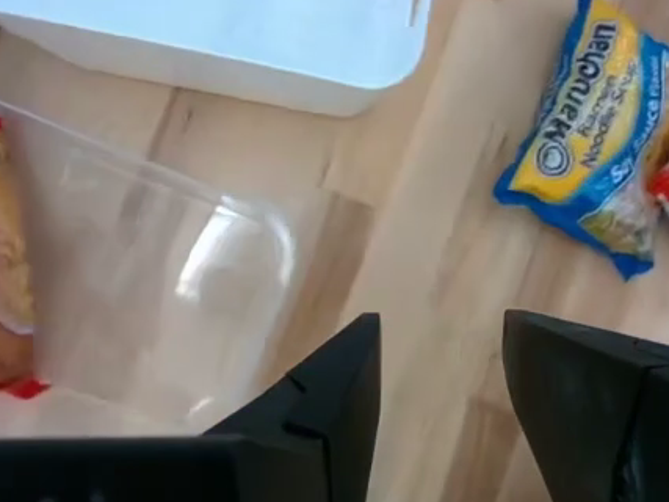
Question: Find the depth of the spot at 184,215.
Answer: 29.1 centimeters

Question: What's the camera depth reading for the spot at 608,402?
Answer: 6.1 centimeters

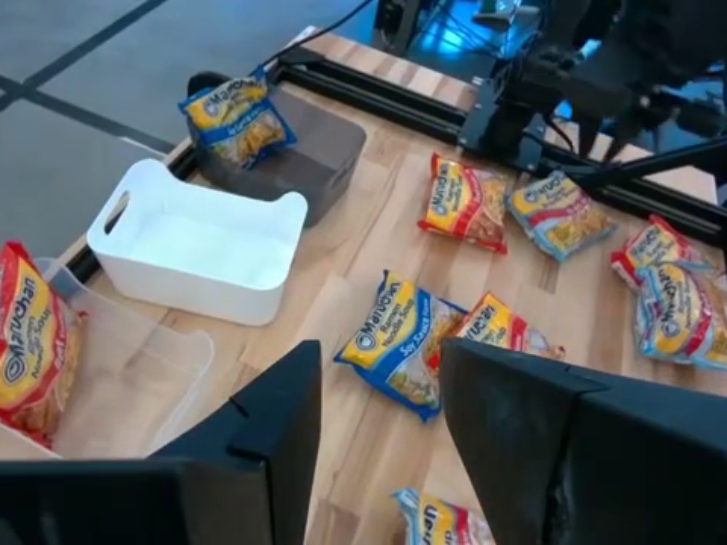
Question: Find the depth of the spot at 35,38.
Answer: 206.0 centimeters

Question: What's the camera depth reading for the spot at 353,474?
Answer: 44.8 centimeters

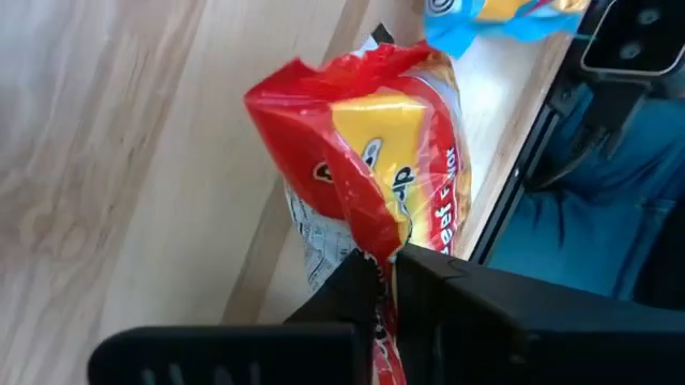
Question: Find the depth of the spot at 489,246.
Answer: 22.9 centimeters

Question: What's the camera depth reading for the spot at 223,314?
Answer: 14.2 centimeters

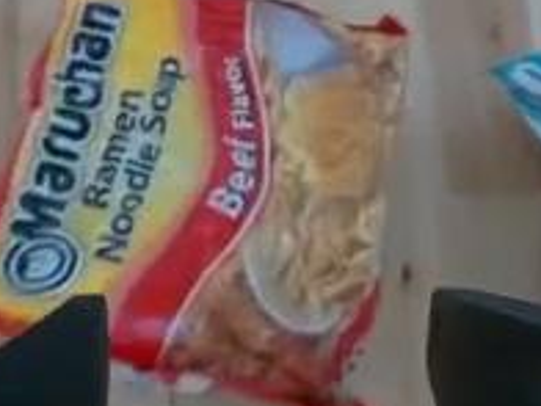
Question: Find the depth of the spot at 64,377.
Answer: 8.0 centimeters

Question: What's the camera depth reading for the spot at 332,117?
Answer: 26.5 centimeters

